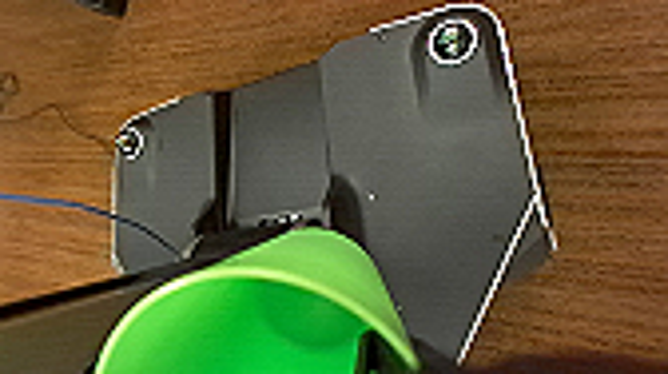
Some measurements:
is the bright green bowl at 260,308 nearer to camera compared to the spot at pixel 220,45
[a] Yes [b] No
[a]
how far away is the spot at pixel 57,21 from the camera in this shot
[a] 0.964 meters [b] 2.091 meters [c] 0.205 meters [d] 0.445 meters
[a]
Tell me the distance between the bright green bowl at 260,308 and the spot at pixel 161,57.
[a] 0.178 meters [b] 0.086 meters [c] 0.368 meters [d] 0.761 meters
[d]
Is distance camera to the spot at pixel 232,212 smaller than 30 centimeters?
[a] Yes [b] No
[b]
